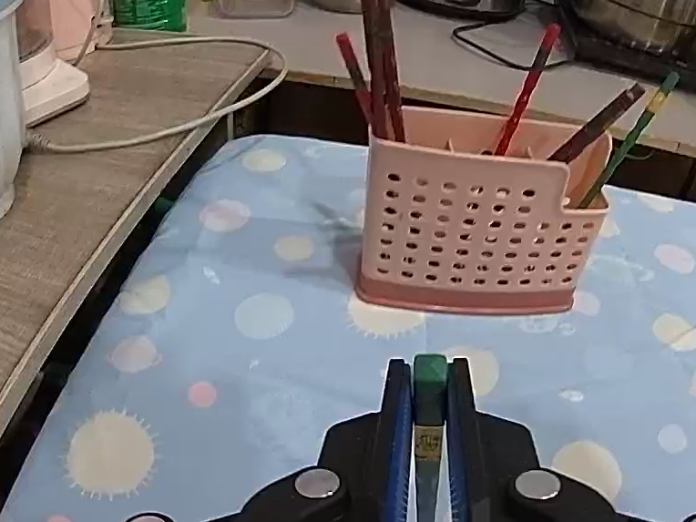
Set the gripper width for the pink perforated utensil basket: how wide is it?
[1] 0.18 m
[2] 0.37 m
1
Could you check which is nearer to the camera, the red chopstick at [358, 75] or the green chopstick at [666, 87]?
[1] the red chopstick
[2] the green chopstick
1
Where along the depth axis is the pink perforated utensil basket, counting from the camera?
[1] 0.40 m
[2] 0.24 m
1
Give the depth of the green bottle relative to the camera.
[1] 0.67 m
[2] 0.34 m
1
